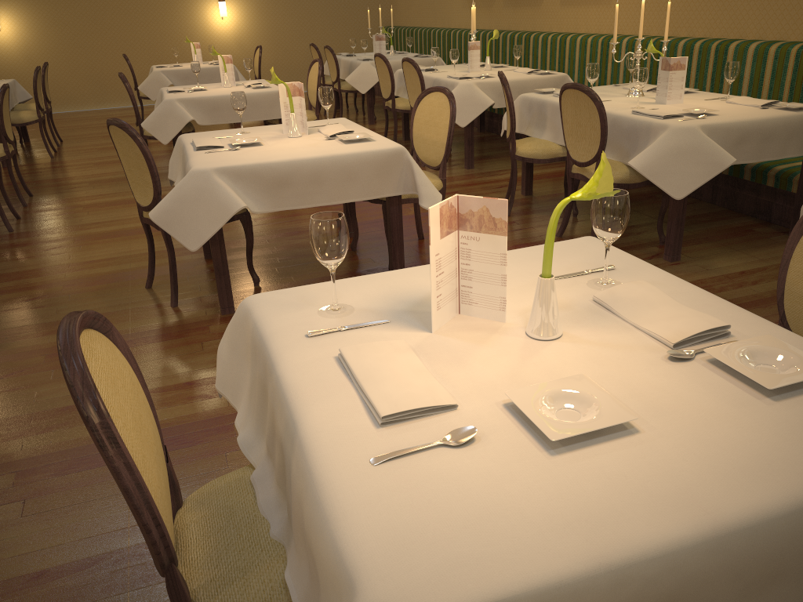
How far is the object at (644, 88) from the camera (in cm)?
496.9
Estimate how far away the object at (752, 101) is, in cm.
413.5
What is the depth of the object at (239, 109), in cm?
394.6
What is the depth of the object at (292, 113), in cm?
370.7
